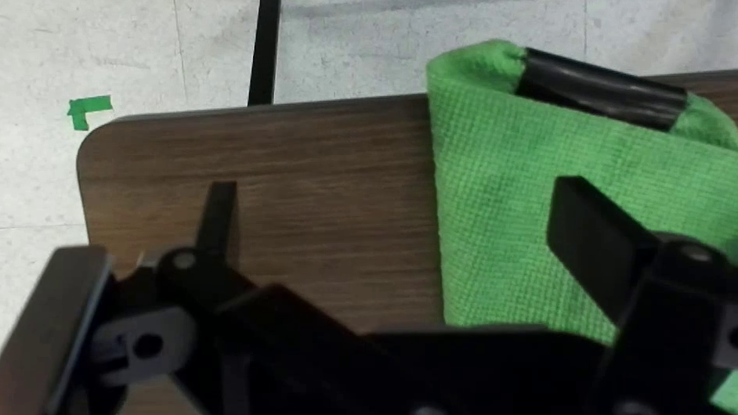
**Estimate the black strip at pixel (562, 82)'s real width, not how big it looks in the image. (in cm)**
1.4cm.

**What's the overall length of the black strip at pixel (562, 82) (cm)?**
4.5cm.

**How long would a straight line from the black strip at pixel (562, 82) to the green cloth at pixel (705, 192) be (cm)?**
5.1cm.

